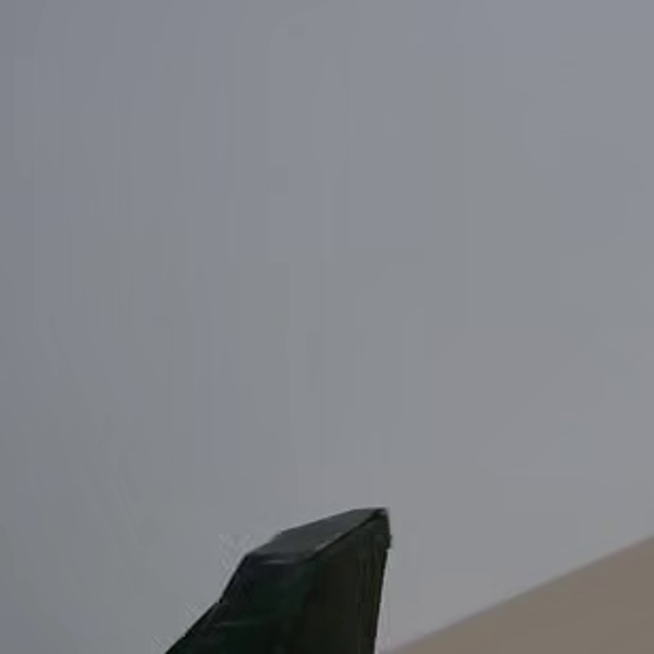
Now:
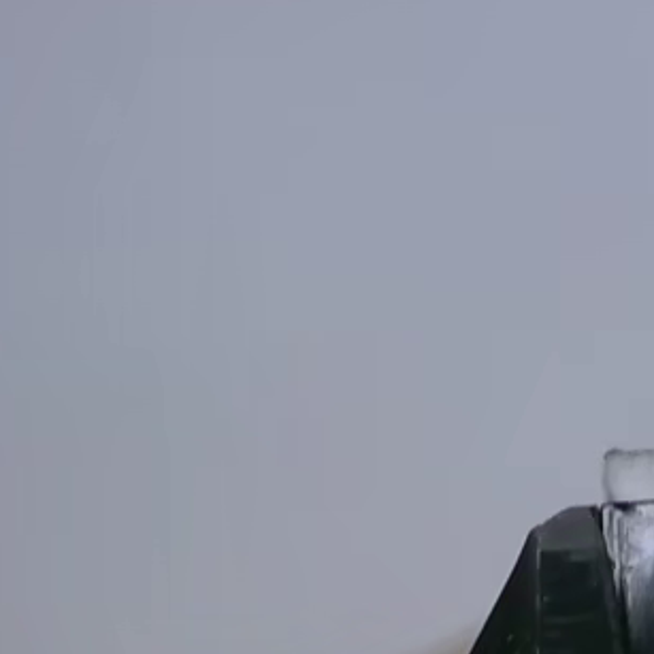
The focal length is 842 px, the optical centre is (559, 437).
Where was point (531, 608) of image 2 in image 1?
on the gripper
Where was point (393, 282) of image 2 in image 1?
[598, 100]
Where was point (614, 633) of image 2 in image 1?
on the gripper
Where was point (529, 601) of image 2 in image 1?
on the gripper
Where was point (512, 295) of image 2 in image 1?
out of view
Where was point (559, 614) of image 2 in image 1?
on the gripper
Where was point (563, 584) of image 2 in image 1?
on the gripper
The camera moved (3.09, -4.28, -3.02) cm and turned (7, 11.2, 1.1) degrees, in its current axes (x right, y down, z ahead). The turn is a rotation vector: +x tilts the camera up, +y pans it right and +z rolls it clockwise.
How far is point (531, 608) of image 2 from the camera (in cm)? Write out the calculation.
Match in image 1: it moves with the camera, so can't triangulate
Depth by eye: about 7.3 cm
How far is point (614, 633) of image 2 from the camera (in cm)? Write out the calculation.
Match in image 1: it moves with the camera, so can't triangulate
Depth by eye: about 7.0 cm
